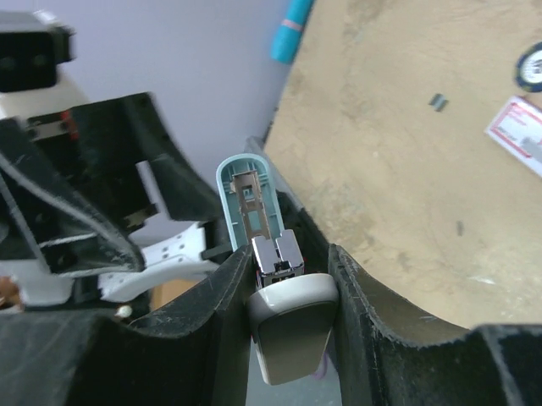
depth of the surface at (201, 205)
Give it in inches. 10.3
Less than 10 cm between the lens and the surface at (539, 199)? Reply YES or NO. NO.
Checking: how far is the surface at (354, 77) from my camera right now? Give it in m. 0.495
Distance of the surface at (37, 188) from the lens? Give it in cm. 21.5
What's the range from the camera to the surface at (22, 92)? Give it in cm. 25.2
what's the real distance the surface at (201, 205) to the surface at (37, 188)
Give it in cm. 9.6
